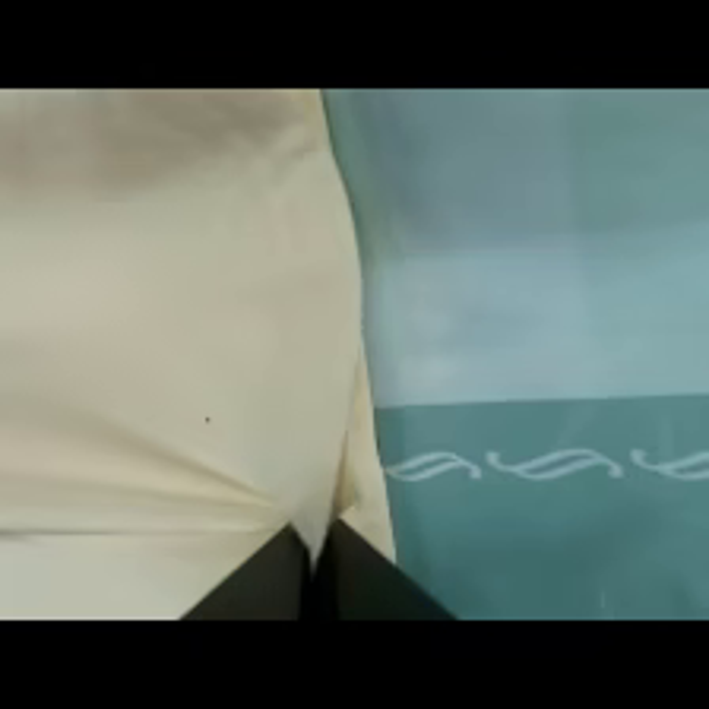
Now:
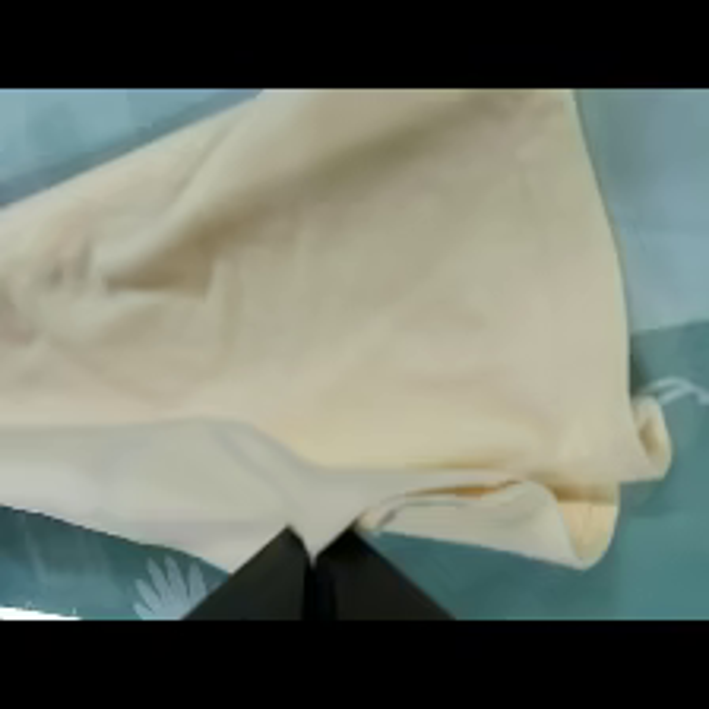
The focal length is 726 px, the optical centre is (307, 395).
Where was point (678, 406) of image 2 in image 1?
[435, 481]
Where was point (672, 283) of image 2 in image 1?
[427, 367]
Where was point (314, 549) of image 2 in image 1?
moved
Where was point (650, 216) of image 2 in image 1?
[404, 299]
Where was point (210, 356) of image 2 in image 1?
out of view
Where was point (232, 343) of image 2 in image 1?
out of view
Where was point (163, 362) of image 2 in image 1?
out of view
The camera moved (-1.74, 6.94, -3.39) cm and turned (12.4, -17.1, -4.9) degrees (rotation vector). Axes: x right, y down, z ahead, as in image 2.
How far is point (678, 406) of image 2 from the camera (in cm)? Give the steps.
In image 1: (435, 481)
Lens distortion: small
Corrected for the turn = (435, 481) rotated by (-12.4, 17.1, 4.9) degrees = (677, 690)
Shift in y = 690 - 406 = 284 px
Pixels from centre = 690 - 395 = 295 px
Depth = (focal length · move down - pixels from centre · move ahead) / shift = (726 · 6.94 - 295 · (-3.39)) / 284 = (5038.44 - (-1000.05)) / 284 = 6038.49 / 284 = 21.3 cm
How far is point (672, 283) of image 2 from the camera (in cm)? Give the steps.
In image 1: (427, 367)
Lens distortion: small
Corrected for the turn = (427, 367) rotated by (-12.4, 17.1, 4.9) degrees = (669, 554)
Shift in y = 554 - 283 = 271 px
Pixels from centre = 554 - 395 = 159 px
Depth = (focal length · move down - pixels from centre · move ahead) / shift = (726 · 6.94 - 159 · (-3.39)) / 271 = (5038.44 - (-539.01)) / 271 = 5577.45 / 271 = 20.6 cm
